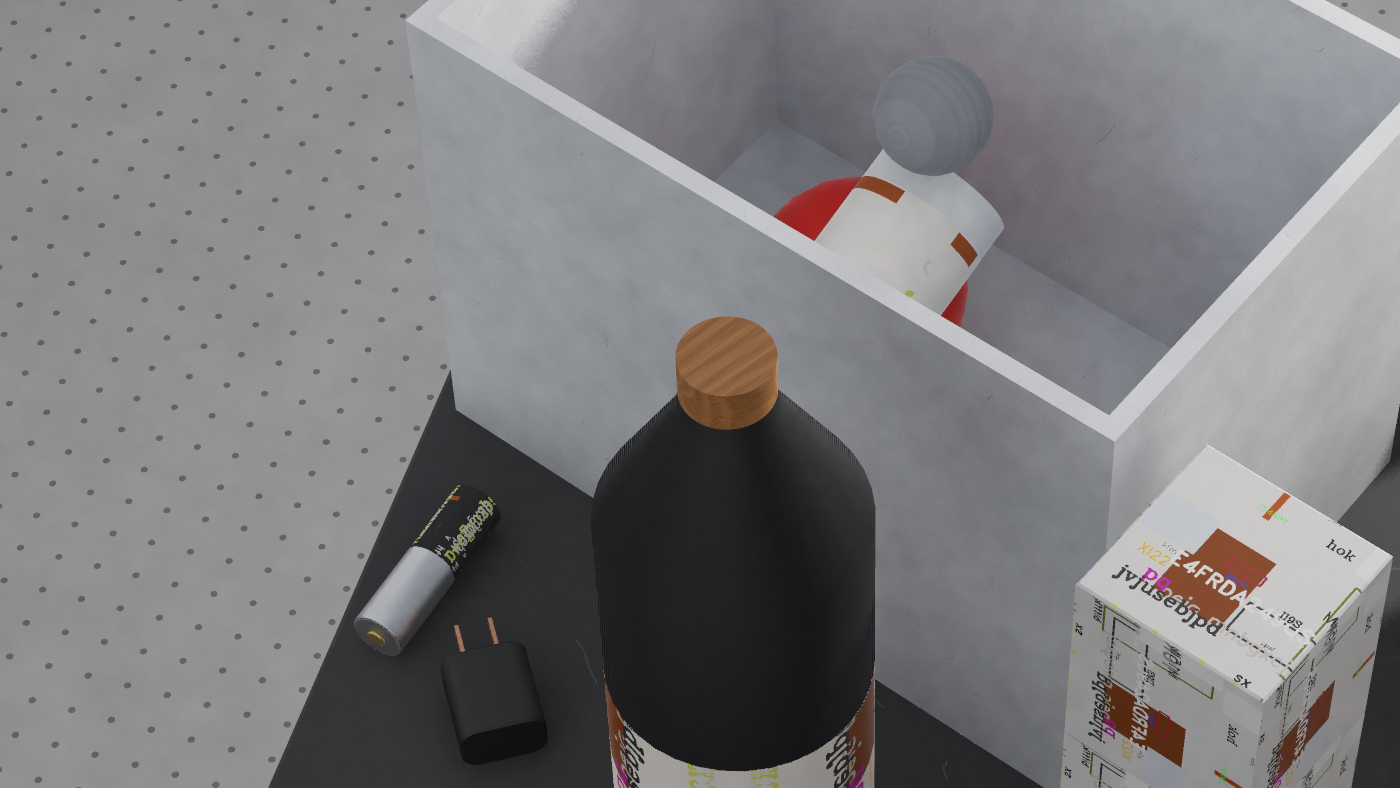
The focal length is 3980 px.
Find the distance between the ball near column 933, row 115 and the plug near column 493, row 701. approximately 0.26 m
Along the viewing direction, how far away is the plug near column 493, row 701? approximately 1.44 m
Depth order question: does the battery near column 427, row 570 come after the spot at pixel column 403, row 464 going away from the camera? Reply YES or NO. NO
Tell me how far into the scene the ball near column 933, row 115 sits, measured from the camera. approximately 1.40 m
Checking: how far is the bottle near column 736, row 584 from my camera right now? approximately 1.19 m
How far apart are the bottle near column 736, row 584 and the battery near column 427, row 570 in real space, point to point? approximately 0.31 m
